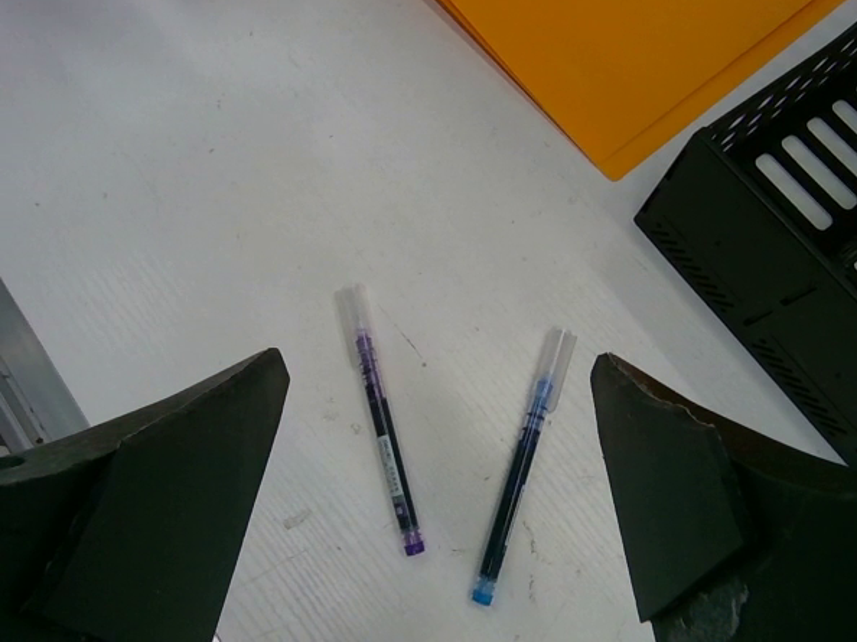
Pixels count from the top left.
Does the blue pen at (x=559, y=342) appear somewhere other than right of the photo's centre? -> No.
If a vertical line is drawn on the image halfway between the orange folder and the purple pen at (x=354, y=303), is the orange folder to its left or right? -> Right.
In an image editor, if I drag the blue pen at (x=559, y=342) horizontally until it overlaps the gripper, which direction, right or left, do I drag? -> Left.
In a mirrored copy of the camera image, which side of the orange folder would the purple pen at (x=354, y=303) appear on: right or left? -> Right.
